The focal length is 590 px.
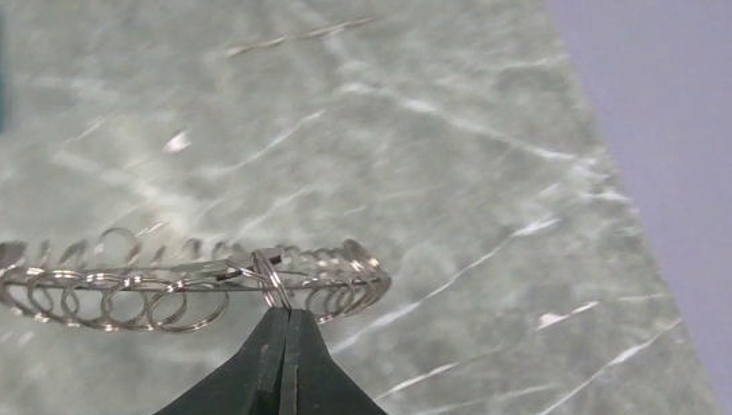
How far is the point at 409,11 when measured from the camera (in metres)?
0.40

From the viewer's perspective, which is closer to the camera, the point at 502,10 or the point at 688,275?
the point at 688,275

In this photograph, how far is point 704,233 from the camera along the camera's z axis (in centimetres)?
37.5

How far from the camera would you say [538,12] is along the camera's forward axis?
0.43 meters

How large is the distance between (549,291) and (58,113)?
0.32 meters

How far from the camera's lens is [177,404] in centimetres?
8.3

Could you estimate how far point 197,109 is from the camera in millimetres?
347

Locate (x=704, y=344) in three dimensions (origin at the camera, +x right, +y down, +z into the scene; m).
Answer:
(0.220, 0.090, 0.397)

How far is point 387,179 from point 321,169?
1.66 inches

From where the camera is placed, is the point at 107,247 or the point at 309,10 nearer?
the point at 107,247

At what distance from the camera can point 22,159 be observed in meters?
0.31

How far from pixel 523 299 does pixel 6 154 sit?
31.9 centimetres

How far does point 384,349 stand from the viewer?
1.130 feet

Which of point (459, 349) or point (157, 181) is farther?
point (459, 349)

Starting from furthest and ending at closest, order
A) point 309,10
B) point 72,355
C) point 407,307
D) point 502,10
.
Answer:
point 502,10
point 309,10
point 407,307
point 72,355

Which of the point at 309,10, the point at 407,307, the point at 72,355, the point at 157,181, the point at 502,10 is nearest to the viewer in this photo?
the point at 72,355

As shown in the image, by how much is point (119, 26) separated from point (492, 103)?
0.24m

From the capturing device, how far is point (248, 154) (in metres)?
0.35

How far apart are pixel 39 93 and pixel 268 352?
0.29m

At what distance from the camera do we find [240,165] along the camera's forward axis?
34.7cm

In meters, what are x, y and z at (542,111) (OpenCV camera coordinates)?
(0.117, -0.064, 0.410)

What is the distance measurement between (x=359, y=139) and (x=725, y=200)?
0.707 ft

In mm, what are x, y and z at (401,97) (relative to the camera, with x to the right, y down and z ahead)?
(21, -70, 384)
